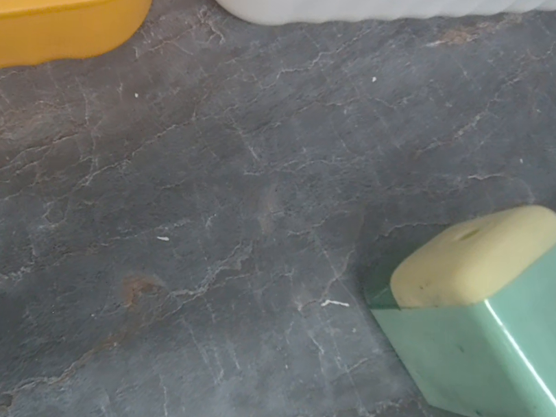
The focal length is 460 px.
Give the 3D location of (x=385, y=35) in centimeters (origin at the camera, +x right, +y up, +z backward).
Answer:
(6.2, 9.8, -28.8)

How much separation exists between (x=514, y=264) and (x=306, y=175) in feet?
0.340

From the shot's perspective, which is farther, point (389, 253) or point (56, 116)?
point (389, 253)

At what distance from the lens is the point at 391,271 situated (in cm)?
25.5

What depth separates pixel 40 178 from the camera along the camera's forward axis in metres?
0.205

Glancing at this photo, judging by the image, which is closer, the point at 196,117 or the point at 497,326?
the point at 497,326

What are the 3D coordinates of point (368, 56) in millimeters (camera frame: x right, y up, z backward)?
(51, 84, -281)

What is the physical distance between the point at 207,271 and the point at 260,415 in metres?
0.066

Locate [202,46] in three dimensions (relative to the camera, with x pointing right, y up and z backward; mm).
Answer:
(-42, 84, -247)

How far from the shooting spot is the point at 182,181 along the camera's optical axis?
0.228 m

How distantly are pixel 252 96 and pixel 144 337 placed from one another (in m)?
0.130

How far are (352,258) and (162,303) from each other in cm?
10.1

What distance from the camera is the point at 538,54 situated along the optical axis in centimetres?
32.2

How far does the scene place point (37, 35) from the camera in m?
0.167

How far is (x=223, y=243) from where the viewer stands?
229 mm

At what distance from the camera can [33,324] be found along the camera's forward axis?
0.632 feet

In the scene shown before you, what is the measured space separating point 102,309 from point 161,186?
0.203 feet

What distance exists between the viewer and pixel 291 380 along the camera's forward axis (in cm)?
22.6

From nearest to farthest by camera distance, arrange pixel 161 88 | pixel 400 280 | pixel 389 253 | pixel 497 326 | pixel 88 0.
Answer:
pixel 88 0
pixel 497 326
pixel 400 280
pixel 161 88
pixel 389 253

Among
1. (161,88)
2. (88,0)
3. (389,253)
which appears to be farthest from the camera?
(389,253)

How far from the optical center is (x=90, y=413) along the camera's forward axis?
19.4 centimetres

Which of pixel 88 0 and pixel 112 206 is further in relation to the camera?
pixel 112 206

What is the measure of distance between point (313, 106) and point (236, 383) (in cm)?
14.2
